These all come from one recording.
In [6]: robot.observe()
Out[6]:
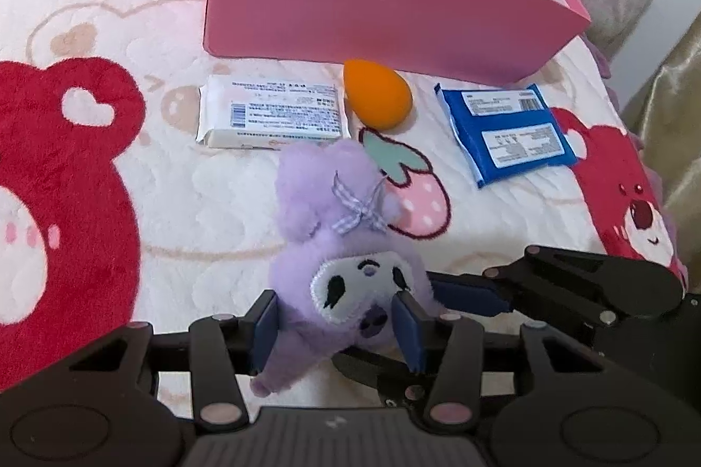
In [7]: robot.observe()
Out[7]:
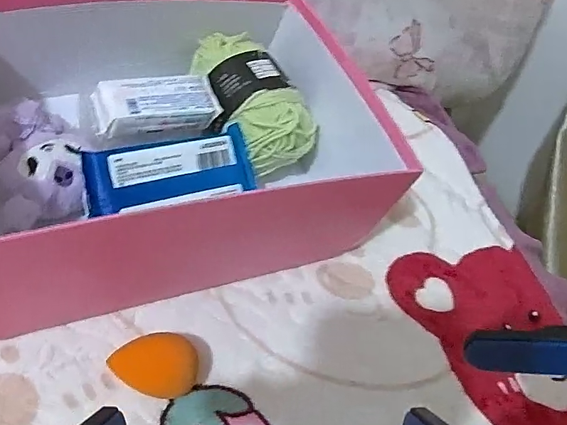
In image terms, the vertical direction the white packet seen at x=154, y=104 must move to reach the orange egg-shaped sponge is down.
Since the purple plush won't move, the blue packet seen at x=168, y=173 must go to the left in the image to meet it.
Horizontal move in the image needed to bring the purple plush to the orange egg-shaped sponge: right.
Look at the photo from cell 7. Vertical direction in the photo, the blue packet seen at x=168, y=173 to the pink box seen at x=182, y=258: down.
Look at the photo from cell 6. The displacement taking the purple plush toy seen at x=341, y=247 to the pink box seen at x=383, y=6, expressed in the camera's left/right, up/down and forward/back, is 3 centimetres right, 14 centimetres up and 6 centimetres forward.
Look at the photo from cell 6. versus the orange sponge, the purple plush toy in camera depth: closer
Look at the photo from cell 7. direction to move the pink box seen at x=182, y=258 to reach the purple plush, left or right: left
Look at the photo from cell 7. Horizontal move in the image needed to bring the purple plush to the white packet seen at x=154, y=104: right.
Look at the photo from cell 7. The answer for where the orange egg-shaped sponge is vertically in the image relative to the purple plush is down.
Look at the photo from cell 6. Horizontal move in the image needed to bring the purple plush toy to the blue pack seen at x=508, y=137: right.
